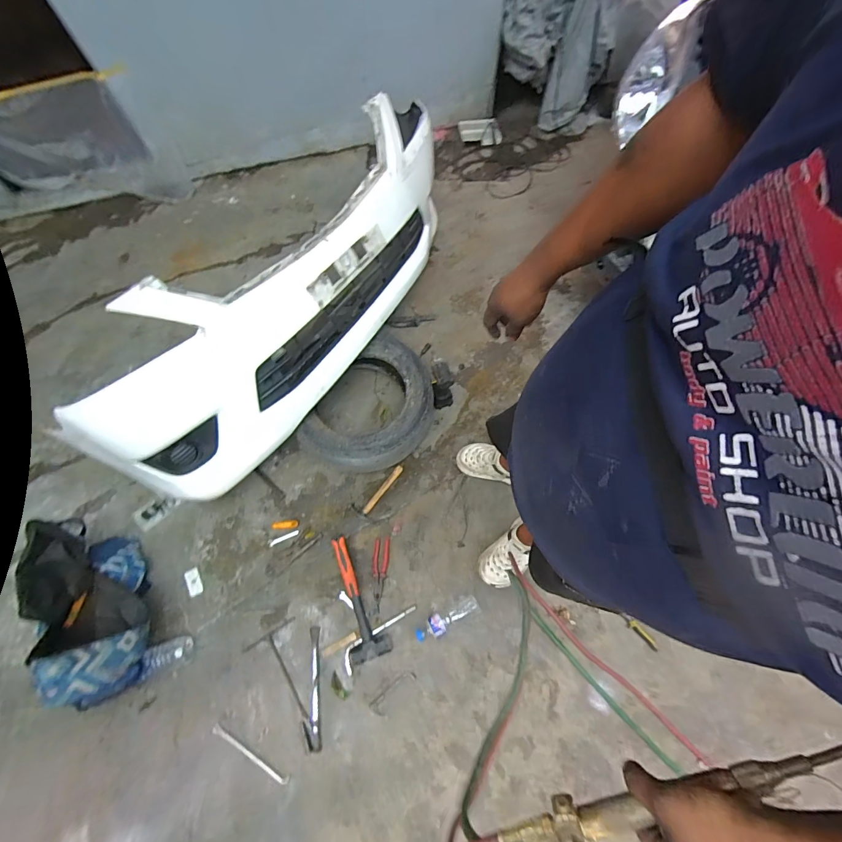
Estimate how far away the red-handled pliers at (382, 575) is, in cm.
130.6
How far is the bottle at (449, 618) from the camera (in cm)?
122.0
